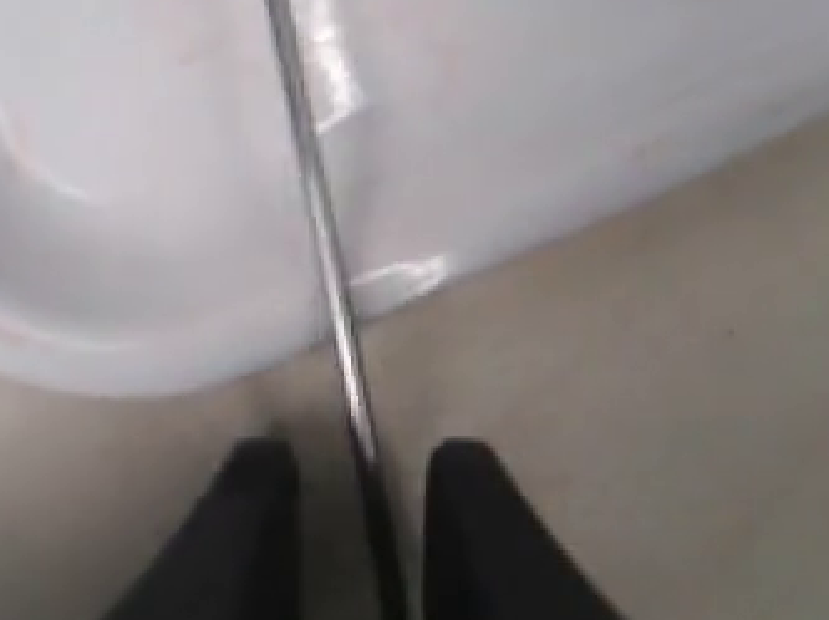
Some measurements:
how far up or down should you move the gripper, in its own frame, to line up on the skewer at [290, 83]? It's 3.8 centimeters up.
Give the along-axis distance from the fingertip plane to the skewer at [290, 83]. 2.3 centimeters from the fingertips.
